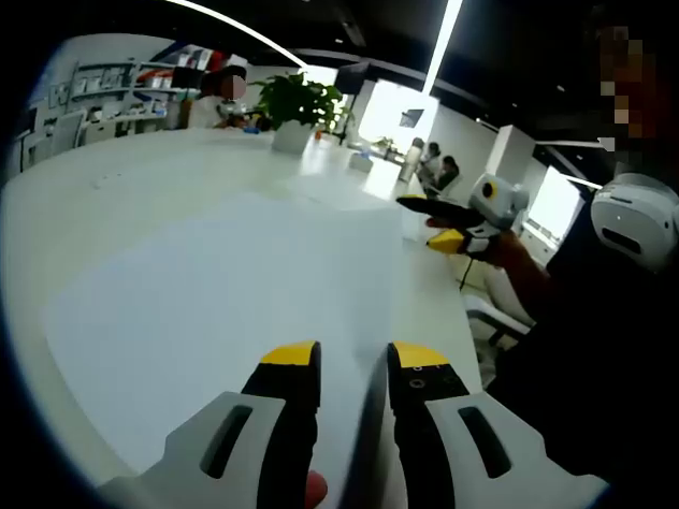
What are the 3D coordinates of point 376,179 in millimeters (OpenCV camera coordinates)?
(134, -273, 795)

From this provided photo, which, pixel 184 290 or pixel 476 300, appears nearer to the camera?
pixel 184 290

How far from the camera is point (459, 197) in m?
5.219

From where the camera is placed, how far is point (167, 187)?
0.274 metres

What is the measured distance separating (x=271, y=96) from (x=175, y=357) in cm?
80.8

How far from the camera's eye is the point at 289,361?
0.090m

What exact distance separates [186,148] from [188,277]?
607mm

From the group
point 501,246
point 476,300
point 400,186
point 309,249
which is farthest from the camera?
point 400,186

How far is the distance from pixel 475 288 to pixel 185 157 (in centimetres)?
242.3

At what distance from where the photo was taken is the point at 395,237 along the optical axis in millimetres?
362

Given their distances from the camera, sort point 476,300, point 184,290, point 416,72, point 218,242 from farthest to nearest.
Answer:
point 416,72 → point 476,300 → point 218,242 → point 184,290

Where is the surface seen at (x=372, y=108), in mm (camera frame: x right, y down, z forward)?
(775, -3625, 4800)

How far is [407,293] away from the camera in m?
0.236

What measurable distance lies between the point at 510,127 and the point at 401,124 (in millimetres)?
3245

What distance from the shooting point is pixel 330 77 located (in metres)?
4.348

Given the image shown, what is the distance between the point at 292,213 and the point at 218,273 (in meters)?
0.160

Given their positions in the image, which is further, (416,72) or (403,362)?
(416,72)

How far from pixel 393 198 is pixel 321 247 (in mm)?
461

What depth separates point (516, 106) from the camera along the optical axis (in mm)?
2748

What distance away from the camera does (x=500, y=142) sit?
398.9cm

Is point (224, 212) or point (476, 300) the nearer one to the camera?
point (224, 212)

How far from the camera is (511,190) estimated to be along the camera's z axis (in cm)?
24.6

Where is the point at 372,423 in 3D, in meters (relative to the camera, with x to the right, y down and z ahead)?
(0.017, 0.099, 0.105)
